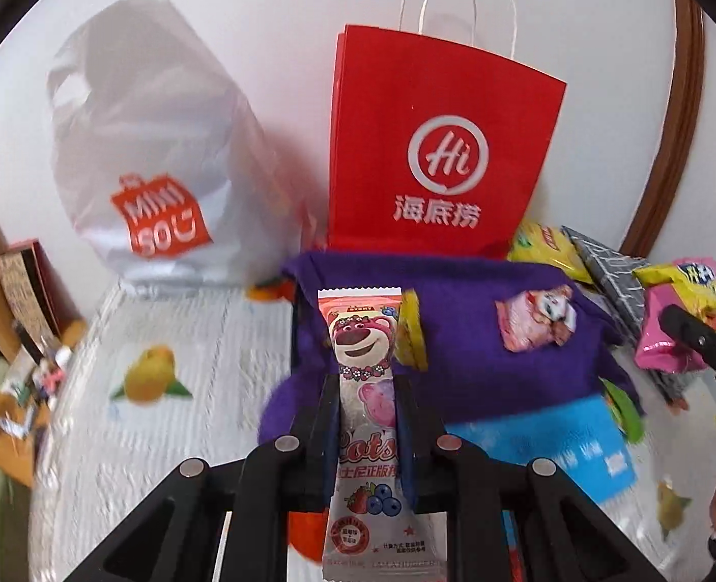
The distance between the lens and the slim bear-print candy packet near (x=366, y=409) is 10 cm.
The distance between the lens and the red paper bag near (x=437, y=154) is 28 cm.
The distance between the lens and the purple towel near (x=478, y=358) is 28 cm.
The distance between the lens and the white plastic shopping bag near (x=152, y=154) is 19 cm.
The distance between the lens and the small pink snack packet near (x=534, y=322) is 28 cm.
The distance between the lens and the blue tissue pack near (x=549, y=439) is 16 cm.
